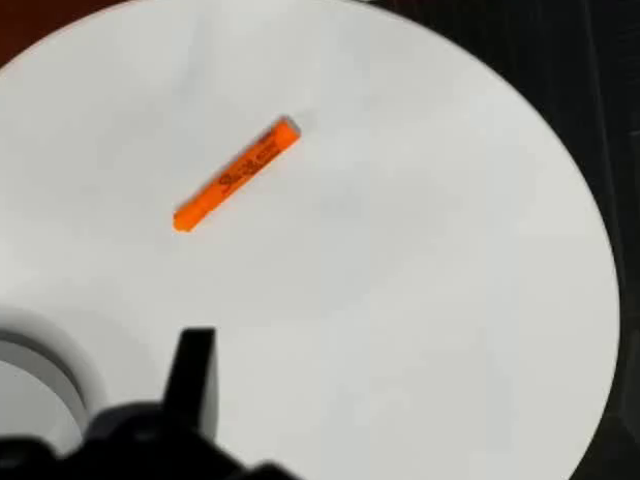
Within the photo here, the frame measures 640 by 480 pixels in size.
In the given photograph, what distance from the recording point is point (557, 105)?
4.359 ft

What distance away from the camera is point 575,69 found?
1305mm

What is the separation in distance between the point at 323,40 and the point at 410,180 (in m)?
0.123

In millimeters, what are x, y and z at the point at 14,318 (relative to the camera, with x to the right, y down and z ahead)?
(-256, 66, 621)

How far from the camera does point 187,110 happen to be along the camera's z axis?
55.5 cm

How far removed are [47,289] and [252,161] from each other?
20.4 centimetres

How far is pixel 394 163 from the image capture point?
0.578 m

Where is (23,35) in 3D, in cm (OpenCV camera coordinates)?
(-50.4, -34.6, 127.5)

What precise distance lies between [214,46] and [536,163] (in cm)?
25.4

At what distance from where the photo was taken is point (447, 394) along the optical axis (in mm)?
661

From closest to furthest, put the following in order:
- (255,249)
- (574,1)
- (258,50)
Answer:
(258,50) → (255,249) → (574,1)

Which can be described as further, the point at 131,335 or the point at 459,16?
the point at 459,16

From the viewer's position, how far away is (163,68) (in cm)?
54.3

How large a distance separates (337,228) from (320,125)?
0.082m

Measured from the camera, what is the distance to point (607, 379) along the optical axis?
0.663 meters

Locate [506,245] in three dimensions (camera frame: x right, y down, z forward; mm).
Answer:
(146, 5, 608)

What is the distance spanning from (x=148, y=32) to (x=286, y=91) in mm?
106

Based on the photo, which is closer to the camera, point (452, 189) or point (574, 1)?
point (452, 189)

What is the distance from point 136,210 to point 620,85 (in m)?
1.004

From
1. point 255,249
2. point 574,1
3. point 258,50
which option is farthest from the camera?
point 574,1

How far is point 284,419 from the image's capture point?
2.184 feet

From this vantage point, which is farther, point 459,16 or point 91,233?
point 459,16

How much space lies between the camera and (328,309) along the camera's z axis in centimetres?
62.3
